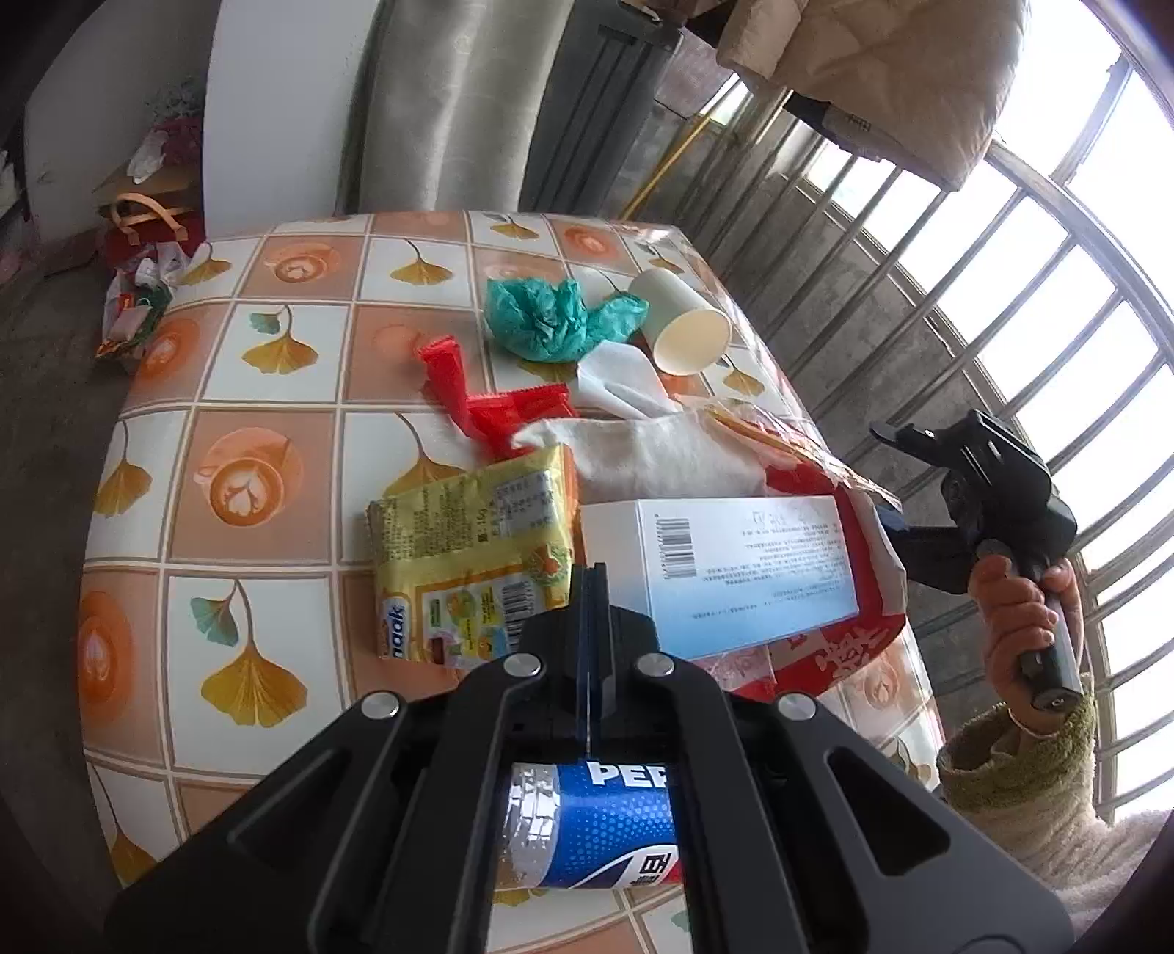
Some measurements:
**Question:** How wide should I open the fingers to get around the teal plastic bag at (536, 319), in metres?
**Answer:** 0.056 meters

